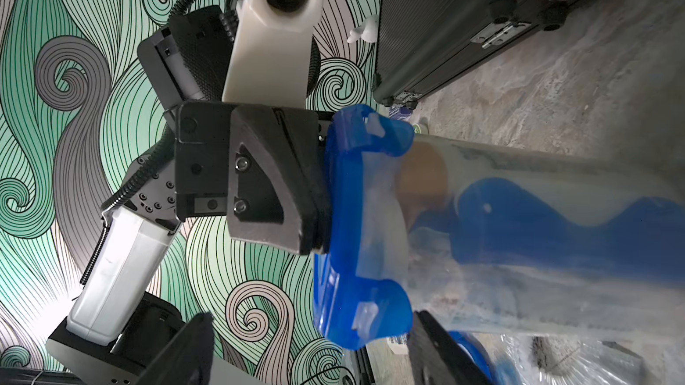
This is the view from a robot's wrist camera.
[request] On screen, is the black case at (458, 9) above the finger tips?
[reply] yes
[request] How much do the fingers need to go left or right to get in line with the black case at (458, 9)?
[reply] right: 106 mm
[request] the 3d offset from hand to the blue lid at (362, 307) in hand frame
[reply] right: 18 mm; up: 5 mm; forward: 3 mm
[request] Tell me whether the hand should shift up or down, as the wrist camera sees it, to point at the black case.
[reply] up
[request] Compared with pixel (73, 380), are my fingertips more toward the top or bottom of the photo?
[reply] top
